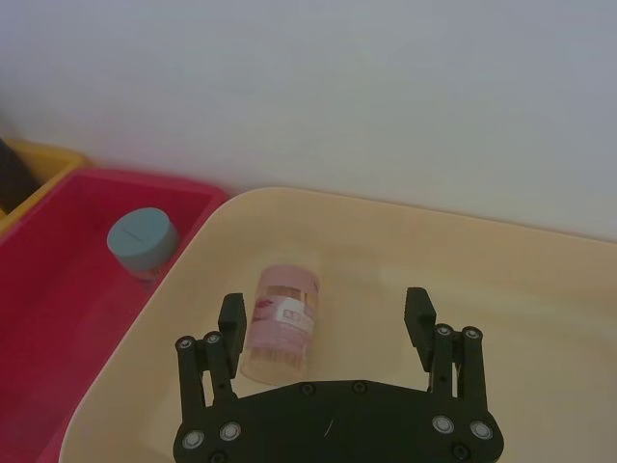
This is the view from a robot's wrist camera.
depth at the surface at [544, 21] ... 17.6 cm.
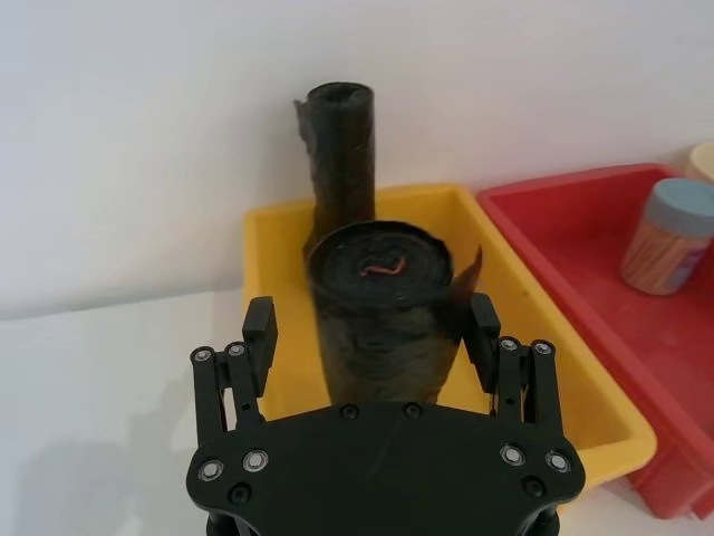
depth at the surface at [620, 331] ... 33.6 cm.
